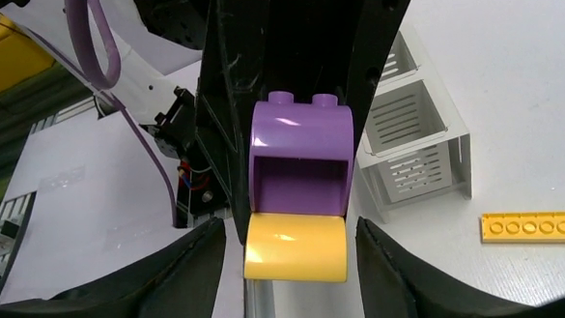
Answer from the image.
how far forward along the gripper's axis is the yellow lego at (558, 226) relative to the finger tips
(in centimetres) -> Close to 13.1 centimetres.
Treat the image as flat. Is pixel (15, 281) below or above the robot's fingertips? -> In the image, pixel (15, 281) is below the robot's fingertips.
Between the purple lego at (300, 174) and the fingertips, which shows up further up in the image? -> The purple lego at (300, 174) is further up in the image.
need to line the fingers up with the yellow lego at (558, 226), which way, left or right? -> From what I can see, right.
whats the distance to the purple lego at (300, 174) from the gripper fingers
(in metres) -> Approximately 0.030 metres.
